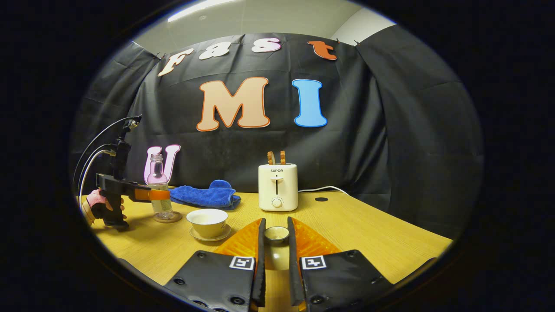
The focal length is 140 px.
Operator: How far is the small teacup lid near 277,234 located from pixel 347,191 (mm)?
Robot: About 645 mm
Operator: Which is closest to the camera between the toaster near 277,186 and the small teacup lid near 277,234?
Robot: The small teacup lid
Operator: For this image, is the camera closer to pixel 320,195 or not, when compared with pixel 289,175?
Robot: No
